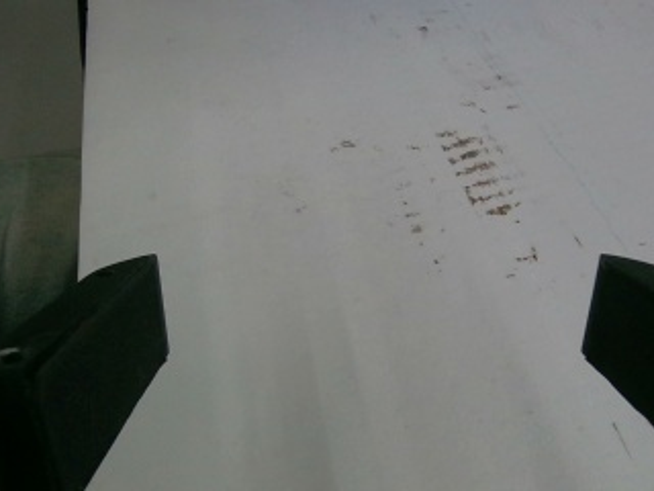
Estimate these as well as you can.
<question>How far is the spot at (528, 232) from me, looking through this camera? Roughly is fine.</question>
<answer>Roughly 26 cm.</answer>
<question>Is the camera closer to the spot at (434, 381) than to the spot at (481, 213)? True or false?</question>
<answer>True.</answer>
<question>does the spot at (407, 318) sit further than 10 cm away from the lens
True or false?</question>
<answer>True.</answer>
